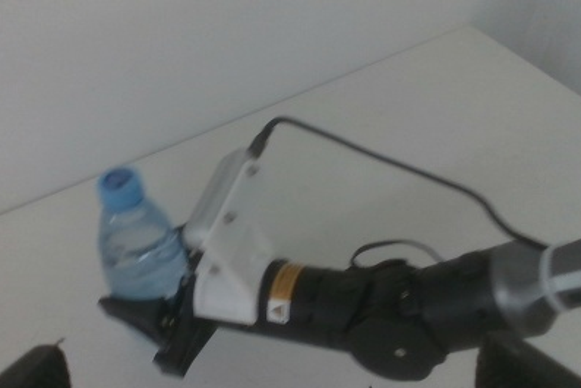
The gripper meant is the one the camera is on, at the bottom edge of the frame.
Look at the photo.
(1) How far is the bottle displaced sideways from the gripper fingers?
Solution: Left by 8.1 centimeters
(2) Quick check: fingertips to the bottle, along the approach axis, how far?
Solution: 31.7 centimeters
